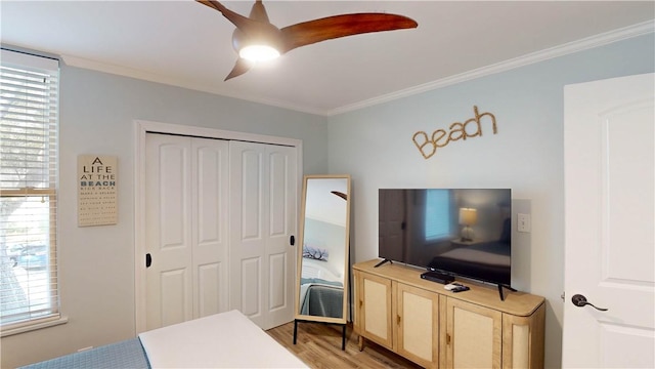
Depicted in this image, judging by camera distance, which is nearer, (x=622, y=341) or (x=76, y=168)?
(x=622, y=341)

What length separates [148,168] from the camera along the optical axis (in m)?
2.52

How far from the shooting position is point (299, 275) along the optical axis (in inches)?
128

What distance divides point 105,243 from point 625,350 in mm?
3288

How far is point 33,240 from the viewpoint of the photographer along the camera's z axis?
2.05m

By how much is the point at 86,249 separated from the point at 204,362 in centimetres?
141

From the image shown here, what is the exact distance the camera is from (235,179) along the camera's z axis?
3004 millimetres

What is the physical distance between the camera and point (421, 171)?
2.81m

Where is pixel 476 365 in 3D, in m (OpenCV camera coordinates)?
(0.99, 1.21, 2.04)

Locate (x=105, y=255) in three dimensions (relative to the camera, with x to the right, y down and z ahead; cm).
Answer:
(-167, 54, 230)

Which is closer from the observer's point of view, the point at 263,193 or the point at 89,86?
the point at 89,86

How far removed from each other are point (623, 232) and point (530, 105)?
1.01 m

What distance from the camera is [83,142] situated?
7.26ft

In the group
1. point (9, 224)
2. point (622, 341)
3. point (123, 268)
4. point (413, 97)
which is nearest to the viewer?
point (622, 341)

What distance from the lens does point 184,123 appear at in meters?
2.68

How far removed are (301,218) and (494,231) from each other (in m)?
1.92

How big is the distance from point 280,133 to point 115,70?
1.53 m

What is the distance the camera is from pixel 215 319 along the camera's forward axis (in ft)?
6.53

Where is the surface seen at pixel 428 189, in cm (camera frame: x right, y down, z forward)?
(84, 4, 253)

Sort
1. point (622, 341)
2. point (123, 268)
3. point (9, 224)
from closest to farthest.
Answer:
point (622, 341), point (9, 224), point (123, 268)

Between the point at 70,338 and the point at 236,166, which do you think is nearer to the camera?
the point at 70,338

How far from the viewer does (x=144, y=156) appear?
97.3 inches

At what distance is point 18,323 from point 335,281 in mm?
2376
